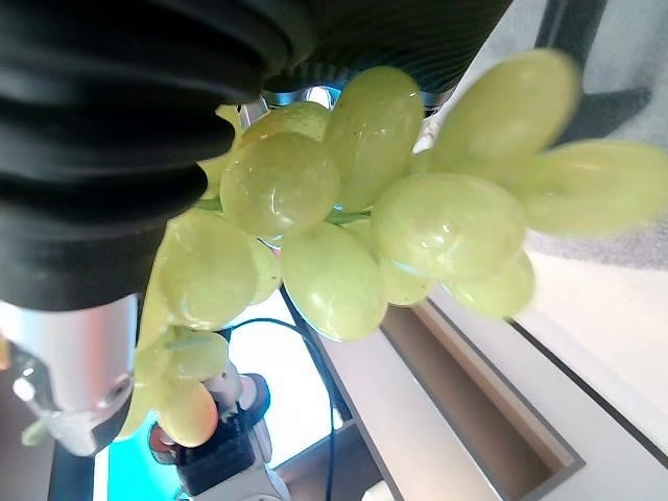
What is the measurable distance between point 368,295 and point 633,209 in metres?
0.05

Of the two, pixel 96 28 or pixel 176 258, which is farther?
pixel 176 258

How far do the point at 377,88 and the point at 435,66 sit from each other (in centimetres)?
1.4

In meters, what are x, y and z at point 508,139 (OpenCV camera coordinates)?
(0.038, -0.026, 0.067)

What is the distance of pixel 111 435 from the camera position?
0.10 m

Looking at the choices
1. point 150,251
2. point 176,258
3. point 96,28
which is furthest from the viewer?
point 176,258

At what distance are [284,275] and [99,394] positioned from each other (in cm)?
5.2

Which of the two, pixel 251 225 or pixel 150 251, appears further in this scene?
pixel 251 225

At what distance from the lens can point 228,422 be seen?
0.22 metres

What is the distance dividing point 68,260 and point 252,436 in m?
0.21

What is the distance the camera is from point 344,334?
8.8cm

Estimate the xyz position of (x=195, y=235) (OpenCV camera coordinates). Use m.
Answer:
(-0.030, -0.008, 0.082)

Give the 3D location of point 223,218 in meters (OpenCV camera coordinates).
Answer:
(-0.024, -0.013, 0.085)

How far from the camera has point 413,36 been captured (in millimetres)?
64

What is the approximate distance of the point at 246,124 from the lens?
0.09 meters

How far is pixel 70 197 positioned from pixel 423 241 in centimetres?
5.9

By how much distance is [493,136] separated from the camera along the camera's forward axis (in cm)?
6.8

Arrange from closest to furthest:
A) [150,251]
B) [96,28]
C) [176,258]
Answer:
[96,28], [150,251], [176,258]

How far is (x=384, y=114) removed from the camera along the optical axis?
7.2cm

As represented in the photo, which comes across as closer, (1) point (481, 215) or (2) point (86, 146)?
(2) point (86, 146)

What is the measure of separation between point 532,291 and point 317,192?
0.07m

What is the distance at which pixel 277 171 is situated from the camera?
71 mm

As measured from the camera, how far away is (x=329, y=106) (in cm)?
8.8
